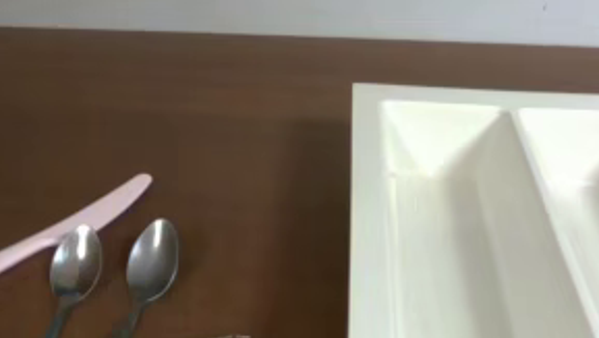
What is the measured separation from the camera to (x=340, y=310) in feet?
1.117

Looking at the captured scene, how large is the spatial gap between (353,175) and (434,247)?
0.234ft

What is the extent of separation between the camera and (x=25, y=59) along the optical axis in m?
0.574

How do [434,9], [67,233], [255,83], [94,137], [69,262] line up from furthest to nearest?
[434,9], [255,83], [94,137], [67,233], [69,262]

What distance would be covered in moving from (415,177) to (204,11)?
0.277m

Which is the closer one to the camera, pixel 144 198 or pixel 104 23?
pixel 144 198

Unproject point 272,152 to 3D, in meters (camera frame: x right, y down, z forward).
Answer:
(-0.020, -0.011, 0.458)

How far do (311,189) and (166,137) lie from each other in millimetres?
117

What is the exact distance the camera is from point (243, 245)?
0.377m

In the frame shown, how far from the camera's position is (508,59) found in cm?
58.4

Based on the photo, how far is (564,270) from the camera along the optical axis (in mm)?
306

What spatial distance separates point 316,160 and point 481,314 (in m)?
0.150

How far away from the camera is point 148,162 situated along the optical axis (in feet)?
1.448

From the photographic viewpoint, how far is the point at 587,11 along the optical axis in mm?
589

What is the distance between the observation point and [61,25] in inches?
24.61

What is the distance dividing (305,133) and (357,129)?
0.294 feet

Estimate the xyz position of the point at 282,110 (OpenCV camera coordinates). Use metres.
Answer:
(-0.014, -0.043, 0.504)

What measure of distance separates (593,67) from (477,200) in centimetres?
21.8

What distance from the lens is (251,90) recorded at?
0.529 metres

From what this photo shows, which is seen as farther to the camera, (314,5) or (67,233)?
(314,5)

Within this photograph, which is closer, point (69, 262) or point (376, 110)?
point (69, 262)

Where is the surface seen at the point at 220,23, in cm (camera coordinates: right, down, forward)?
(-7.4, -13.3, 61.3)

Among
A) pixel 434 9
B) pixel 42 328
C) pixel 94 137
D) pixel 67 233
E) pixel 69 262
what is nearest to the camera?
pixel 42 328
